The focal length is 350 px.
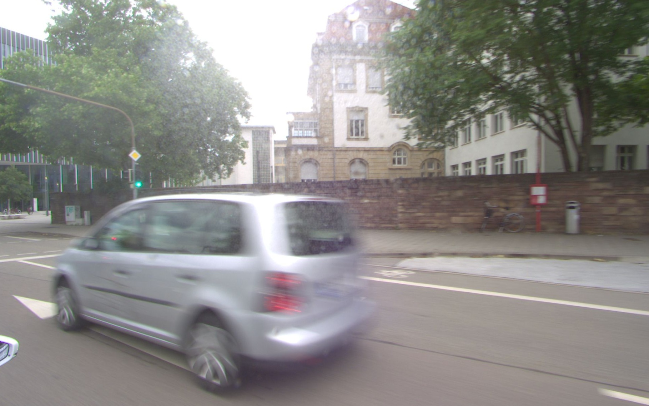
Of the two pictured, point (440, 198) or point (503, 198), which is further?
point (440, 198)

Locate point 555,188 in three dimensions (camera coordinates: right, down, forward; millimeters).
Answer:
(8856, -519, 13339)

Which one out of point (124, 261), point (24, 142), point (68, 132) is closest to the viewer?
point (124, 261)

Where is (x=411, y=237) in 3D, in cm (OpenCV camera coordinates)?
(333, 126, 1334)

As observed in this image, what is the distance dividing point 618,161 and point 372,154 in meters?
18.1

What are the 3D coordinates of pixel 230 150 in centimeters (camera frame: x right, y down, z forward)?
(-778, -412, 2894)

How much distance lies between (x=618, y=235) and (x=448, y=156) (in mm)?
21652

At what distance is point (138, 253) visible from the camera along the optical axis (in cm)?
367

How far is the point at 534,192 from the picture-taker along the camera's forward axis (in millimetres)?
13348

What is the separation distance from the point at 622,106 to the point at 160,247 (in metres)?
14.7

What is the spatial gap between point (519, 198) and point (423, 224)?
3.87m

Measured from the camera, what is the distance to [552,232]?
13405 millimetres

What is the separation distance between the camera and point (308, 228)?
8.27 feet

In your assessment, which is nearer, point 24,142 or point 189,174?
point 24,142

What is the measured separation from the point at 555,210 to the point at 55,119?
76.3ft

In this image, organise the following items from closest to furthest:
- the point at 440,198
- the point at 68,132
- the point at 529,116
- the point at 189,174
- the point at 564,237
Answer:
the point at 529,116 < the point at 564,237 < the point at 440,198 < the point at 68,132 < the point at 189,174

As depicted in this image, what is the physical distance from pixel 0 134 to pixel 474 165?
103 ft

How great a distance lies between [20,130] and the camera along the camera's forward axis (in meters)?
21.8

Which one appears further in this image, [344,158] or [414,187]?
[344,158]

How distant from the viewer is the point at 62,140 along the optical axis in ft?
65.3

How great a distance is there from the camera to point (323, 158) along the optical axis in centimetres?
3279

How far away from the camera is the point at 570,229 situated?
41.0 ft

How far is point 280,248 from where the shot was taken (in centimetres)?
320
